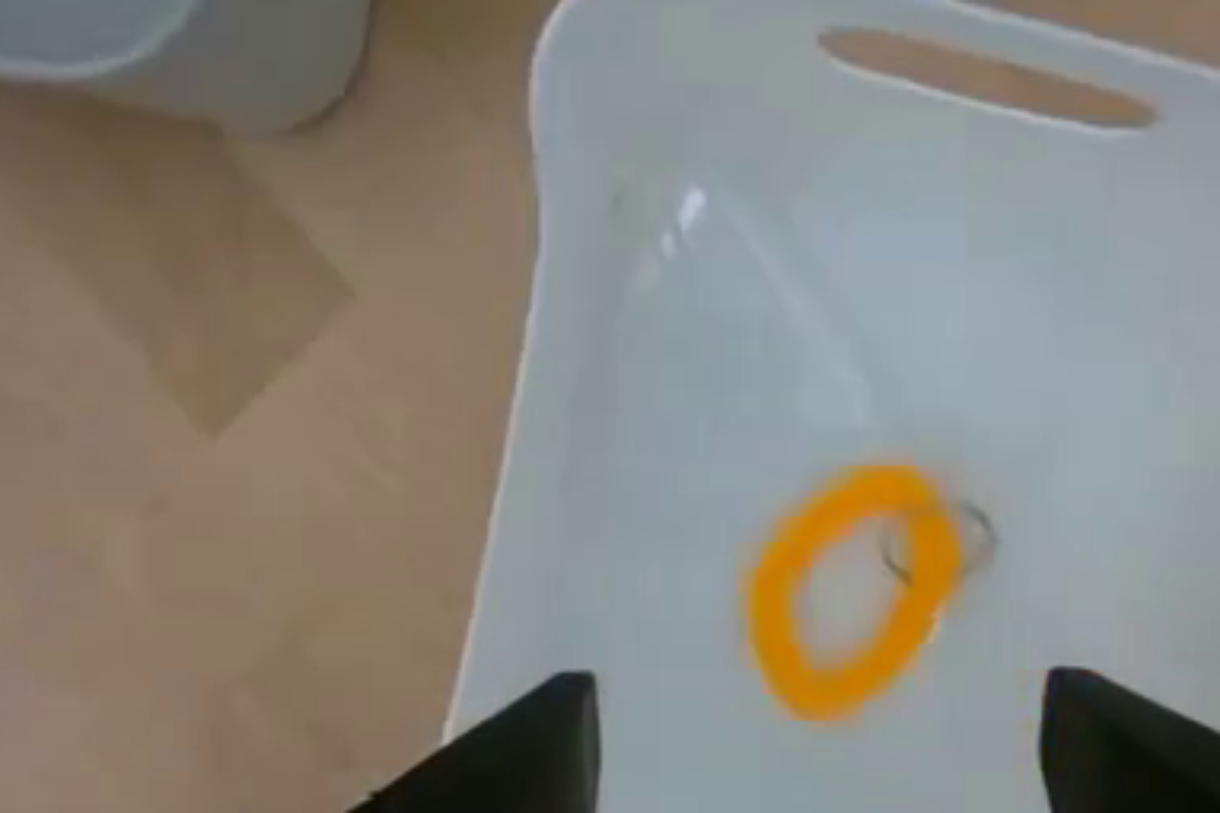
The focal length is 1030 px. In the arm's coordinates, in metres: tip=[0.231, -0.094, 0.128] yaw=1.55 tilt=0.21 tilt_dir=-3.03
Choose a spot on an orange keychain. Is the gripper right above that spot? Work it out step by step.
Orange keychain: pixel (842, 588)
Going straight down, the gripper lands at: (779, 535)
Error right in the image ≈ 0.014 m
Error up in the image ≈ -0.012 m
Image right, in the arm's axes = (cos(yaw), sin(yaw)) = (cos(1.55), sin(1.55)) = (0.021, 1.000)
Image up, in the arm's axes = (-sin(yaw), cos(yaw)) = (-1.000, 0.021)
Move = error right · image right + error up · image up = 0.014 · (0.021, 1.000) + (-0.012) · (-1.000, 0.021) = (0.012, 0.014) m
Goal = tip + move = (0.231, -0.094) + (0.012, 0.014) = (0.243, -0.080) m
Length of the move = √(0.012² + 0.014²) = 0.018 m
Lined up (within 0.02 m)? 0.018 < 0.02, so yes
